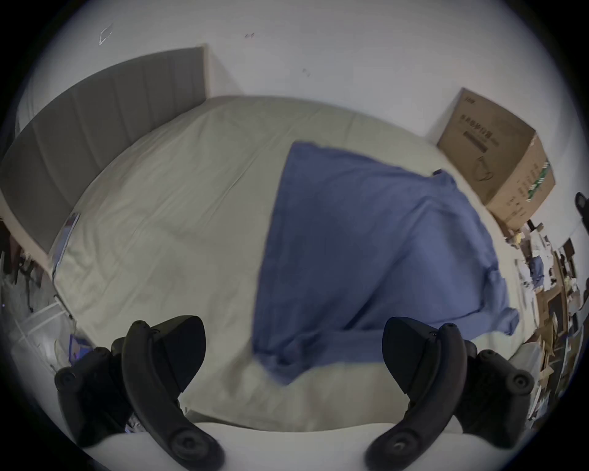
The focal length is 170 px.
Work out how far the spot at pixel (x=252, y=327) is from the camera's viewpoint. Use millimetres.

166

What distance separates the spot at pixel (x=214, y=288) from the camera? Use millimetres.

184

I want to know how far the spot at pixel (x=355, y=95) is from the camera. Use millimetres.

727

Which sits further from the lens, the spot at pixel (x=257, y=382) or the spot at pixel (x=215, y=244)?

spot at pixel (x=215, y=244)

